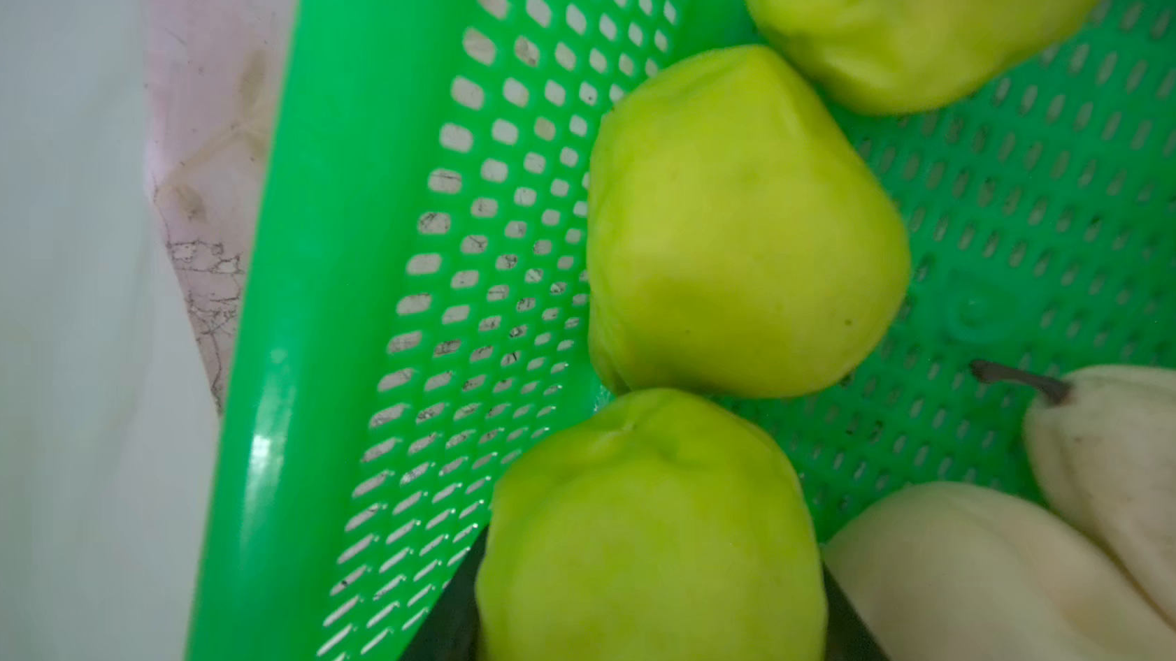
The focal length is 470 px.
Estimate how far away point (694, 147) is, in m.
0.080
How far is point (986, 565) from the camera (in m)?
0.089
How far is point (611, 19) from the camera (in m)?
0.105
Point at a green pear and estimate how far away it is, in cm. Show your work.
Position in the image: (649, 510)
Edge pixels: (486, 549), (818, 549)
Apparent span = 818 - 486 = 332 px
Actual span ≈ 4.8 cm
Depth = focal length · actual span / apparent span = 470 · 4.8 / 332 = 6.8 cm
